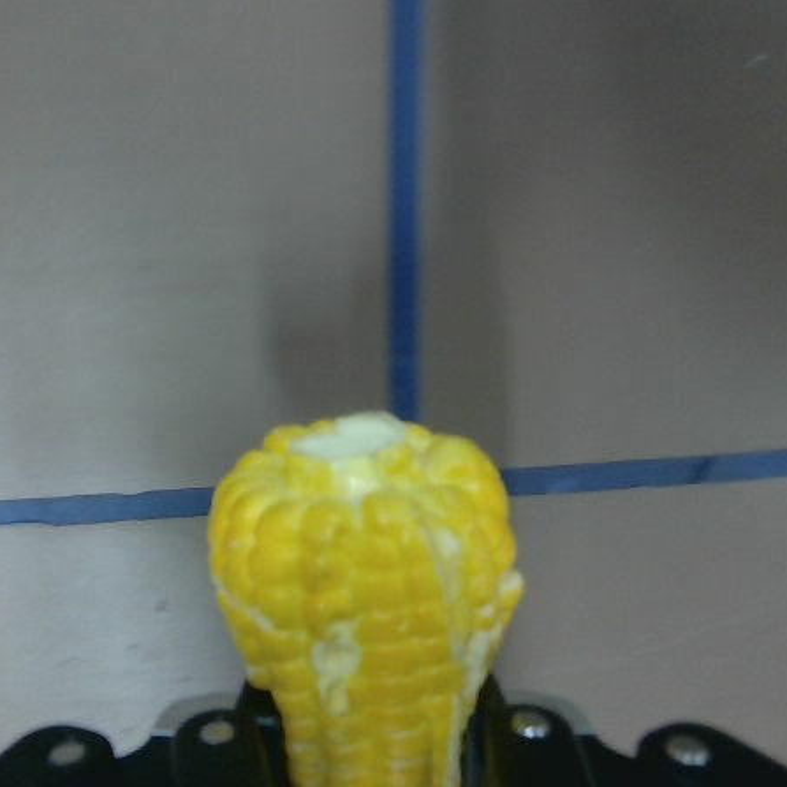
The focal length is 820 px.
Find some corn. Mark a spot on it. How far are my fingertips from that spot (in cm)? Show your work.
Where the fingertips would meet: at (360, 660), depth ≈ 16.0 cm
Corn: at (368, 585), depth ≈ 11.0 cm
Ahead = object depth − fingertip depth = 11.0 − 16.0 = -5.0 cm
Right of the fingertips ≈ -0.3 cm
Down from the fingertips ≈ -2.8 cm
Total distance = √(ahead² + right² + down²) = √((-5.0)² + (-0.3)² + (-2.8)²) = 5.7 cm
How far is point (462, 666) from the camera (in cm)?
11.4
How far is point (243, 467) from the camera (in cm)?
13.1
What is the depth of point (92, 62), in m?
0.242
